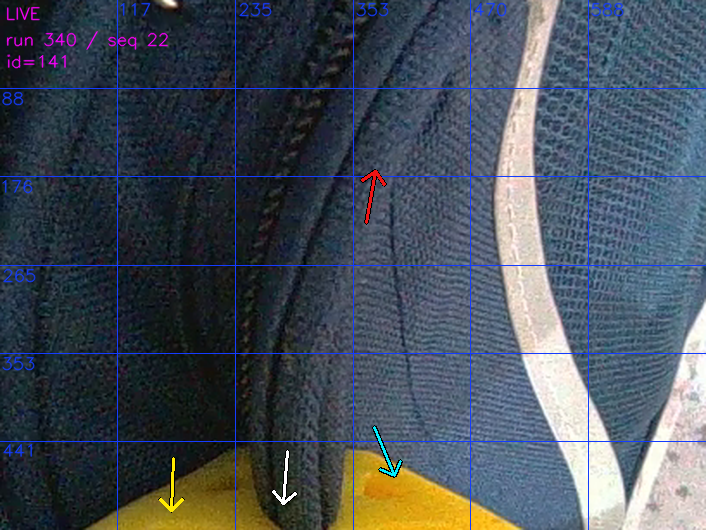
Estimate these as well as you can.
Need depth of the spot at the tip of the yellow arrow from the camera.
~7.3cm
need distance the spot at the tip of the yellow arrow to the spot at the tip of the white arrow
~1.3cm
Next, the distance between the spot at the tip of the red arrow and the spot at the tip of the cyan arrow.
~3.9cm
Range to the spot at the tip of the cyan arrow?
~8.3cm
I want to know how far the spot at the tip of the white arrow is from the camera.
~7.0cm
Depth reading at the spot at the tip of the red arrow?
~6.3cm
